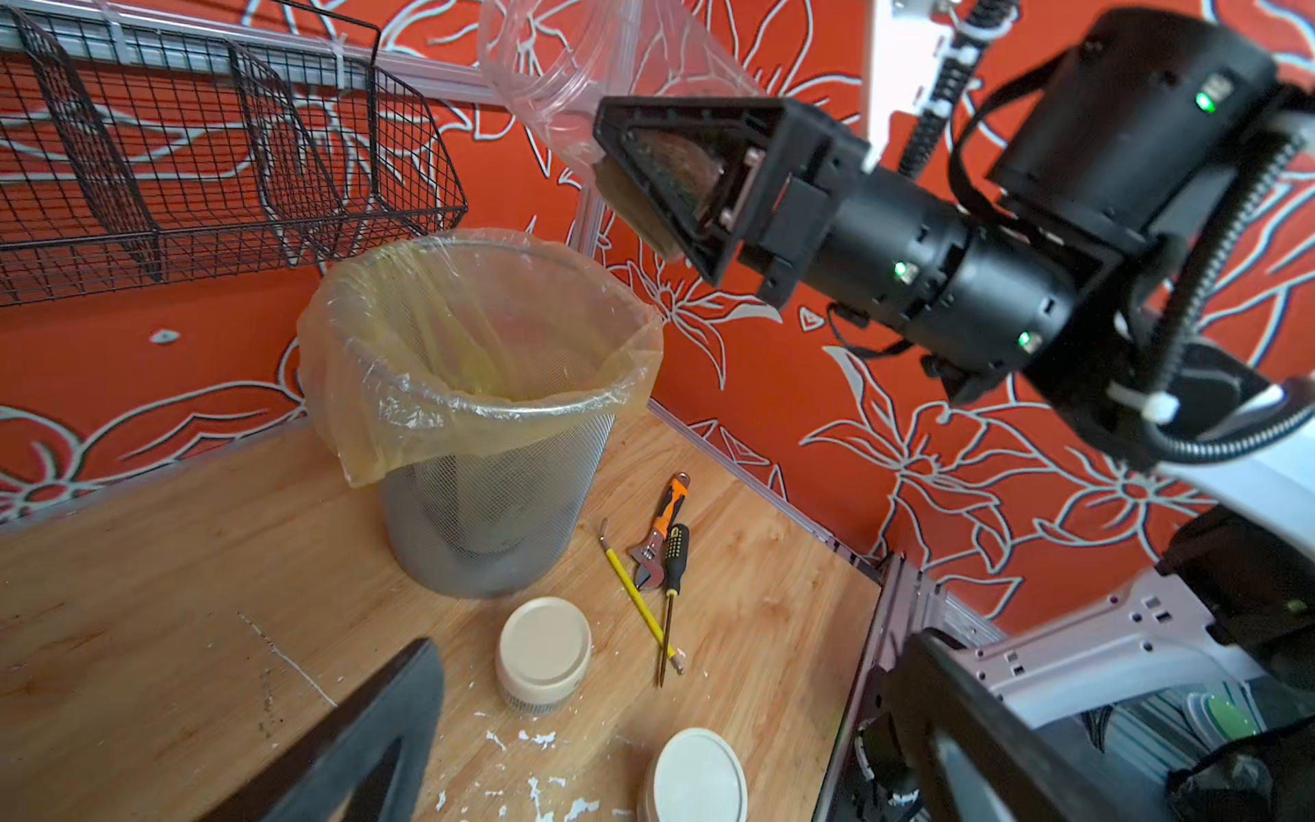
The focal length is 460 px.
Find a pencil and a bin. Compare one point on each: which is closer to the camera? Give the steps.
Pencil: pixel (633, 590), depth ≈ 55.8 cm
Bin: pixel (492, 513), depth ≈ 42.4 cm
Compare the depths: 42.4 < 55.8
Answer: bin
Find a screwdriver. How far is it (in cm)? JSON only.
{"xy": [673, 569], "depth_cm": 58.6}
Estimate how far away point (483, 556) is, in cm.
47.0
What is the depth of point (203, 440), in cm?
53.2
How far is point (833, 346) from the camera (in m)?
0.706
